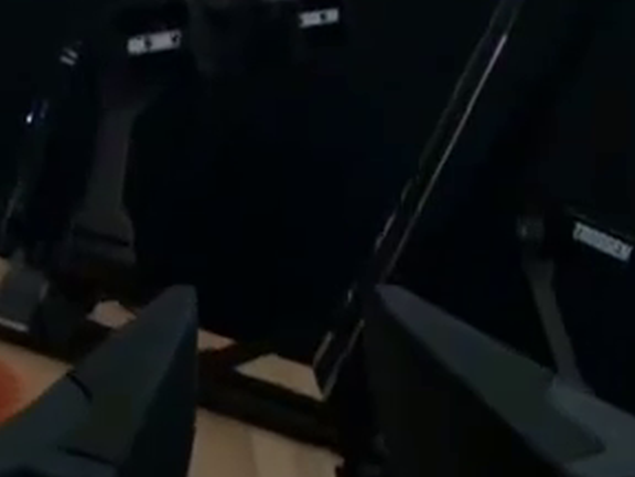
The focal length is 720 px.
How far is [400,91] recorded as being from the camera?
4.915 ft

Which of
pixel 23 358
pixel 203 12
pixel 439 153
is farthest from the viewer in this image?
pixel 439 153

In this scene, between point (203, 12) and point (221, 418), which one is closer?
point (203, 12)

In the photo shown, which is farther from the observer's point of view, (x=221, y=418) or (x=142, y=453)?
(x=221, y=418)

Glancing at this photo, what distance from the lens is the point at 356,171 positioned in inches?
60.61

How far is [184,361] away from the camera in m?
0.08

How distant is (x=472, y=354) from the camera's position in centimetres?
8.5

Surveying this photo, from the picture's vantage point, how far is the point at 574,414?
72 millimetres

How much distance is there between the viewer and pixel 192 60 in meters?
0.52

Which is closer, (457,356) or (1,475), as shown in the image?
(1,475)

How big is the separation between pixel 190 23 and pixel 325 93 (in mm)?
975

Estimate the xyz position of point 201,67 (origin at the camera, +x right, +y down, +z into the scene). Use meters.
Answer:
(-0.086, -0.126, 0.513)

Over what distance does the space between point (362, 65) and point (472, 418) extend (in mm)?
1434

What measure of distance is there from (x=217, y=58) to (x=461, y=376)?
1.503 ft

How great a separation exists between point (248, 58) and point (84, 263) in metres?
0.33

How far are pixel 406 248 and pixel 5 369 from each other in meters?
1.13

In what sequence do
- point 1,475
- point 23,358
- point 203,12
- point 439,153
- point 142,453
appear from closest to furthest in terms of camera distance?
1. point 1,475
2. point 142,453
3. point 203,12
4. point 23,358
5. point 439,153

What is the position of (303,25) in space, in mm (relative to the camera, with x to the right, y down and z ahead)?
(-12, -167, 557)

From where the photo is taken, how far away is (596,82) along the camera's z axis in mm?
1580

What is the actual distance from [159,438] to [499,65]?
151.1 centimetres

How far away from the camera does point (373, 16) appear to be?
1429 millimetres

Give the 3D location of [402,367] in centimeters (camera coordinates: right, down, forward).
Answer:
(1.0, 1.6, 9.2)

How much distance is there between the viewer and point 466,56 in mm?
1501
